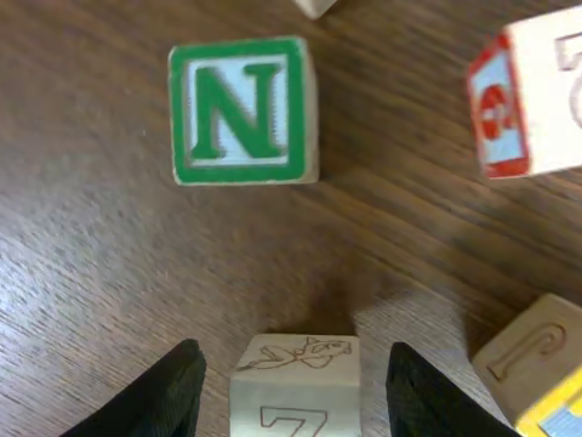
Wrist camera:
Determine how far the end effector tips are from the yellow-faced block at (577,381).
around 6.0 cm
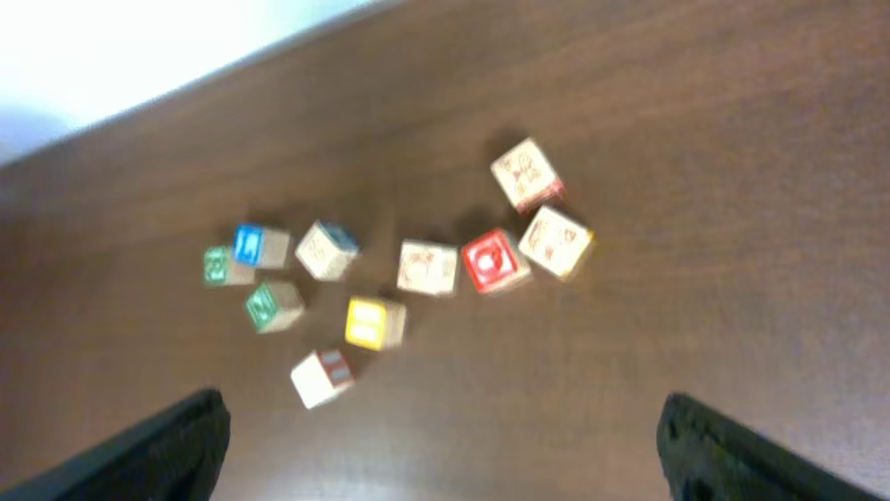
Determine how far the end effector tips are from the yellow-topped cube at (376,317).
around 22.4 cm
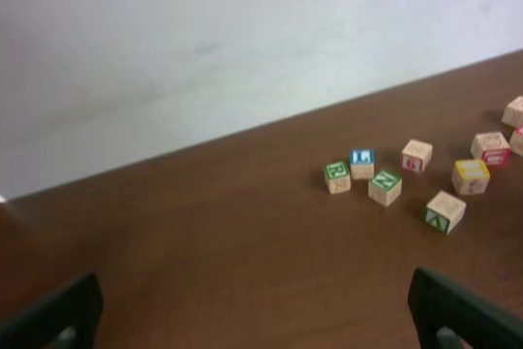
Determine how far the end effector tips are from the yellow-topped cube at (471,173).
around 38.7 cm
